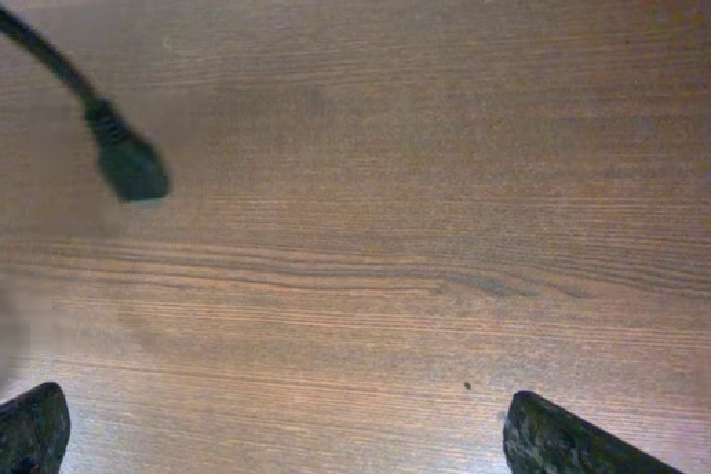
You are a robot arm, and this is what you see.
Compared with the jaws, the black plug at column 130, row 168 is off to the left.
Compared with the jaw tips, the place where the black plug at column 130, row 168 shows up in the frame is higher.
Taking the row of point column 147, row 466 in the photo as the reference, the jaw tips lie above it.
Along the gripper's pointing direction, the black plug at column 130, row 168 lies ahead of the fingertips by 31.2 centimeters.
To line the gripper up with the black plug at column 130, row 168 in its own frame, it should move 14.3 centimeters to the left and 2.9 centimeters down.
